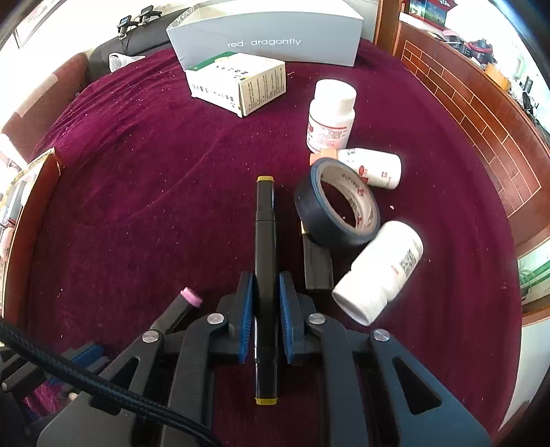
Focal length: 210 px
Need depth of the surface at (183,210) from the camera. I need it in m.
approximately 0.15 m
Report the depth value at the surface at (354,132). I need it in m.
approximately 0.17 m
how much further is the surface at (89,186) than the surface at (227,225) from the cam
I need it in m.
approximately 0.03 m
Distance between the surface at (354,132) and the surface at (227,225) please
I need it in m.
approximately 0.15 m
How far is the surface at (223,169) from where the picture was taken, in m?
approximately 0.16 m
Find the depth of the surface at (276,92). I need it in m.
approximately 0.19 m
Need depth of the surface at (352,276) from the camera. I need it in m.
approximately 0.09 m
